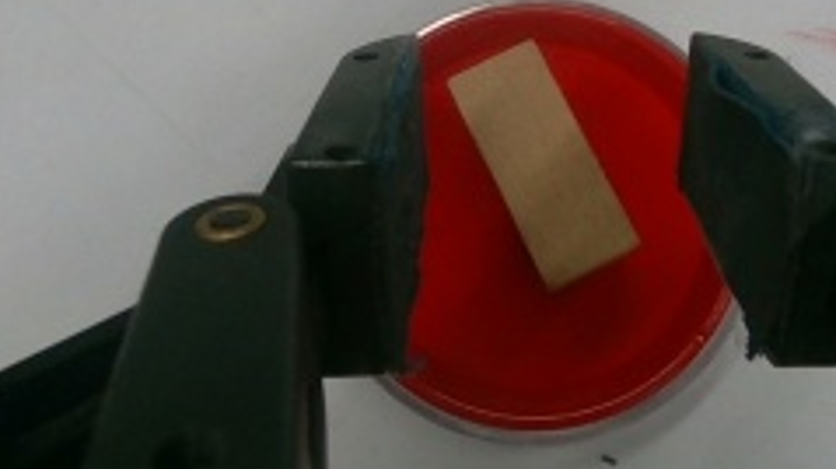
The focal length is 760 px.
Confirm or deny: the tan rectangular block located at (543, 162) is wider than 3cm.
no

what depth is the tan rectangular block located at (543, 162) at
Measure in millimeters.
112mm

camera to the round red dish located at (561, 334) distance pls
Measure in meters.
0.130m

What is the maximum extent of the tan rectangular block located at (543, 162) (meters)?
0.035m

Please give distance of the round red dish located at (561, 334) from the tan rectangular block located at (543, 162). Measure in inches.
1.4in

